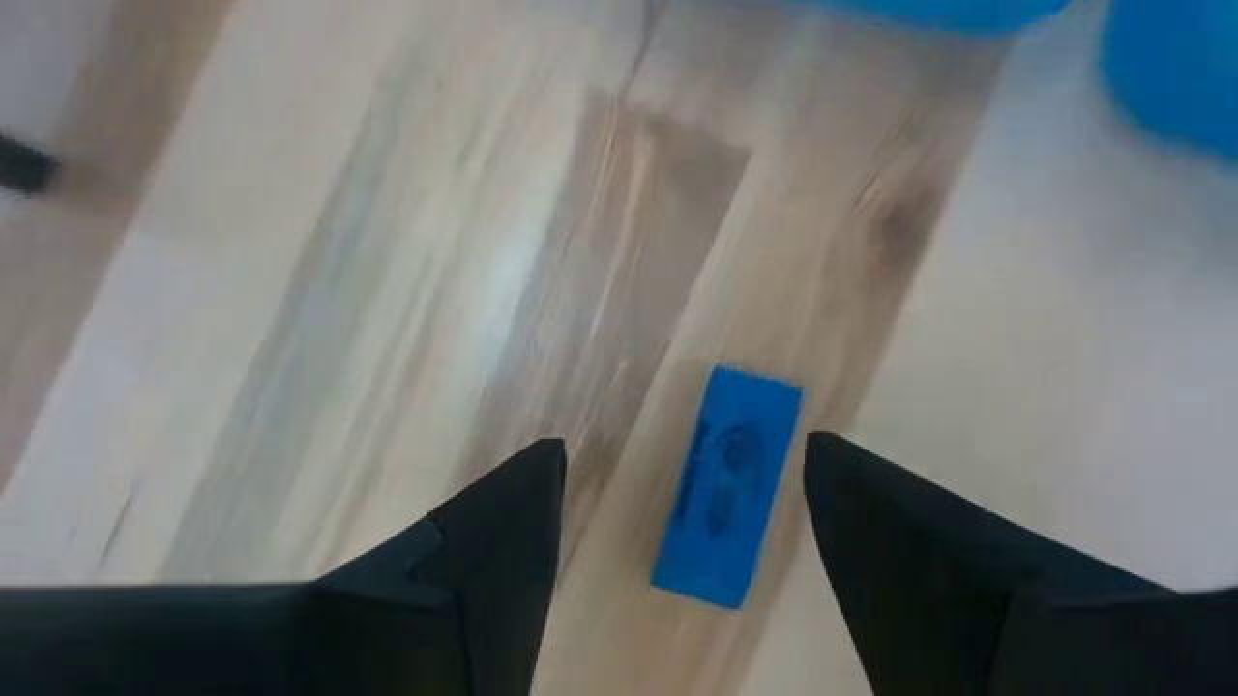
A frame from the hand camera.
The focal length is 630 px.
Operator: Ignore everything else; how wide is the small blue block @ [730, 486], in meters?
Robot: 0.020 m wide.
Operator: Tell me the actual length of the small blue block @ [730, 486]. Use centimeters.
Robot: 5.0 cm.
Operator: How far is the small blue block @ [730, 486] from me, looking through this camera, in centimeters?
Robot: Somewhere near 13.5 cm.
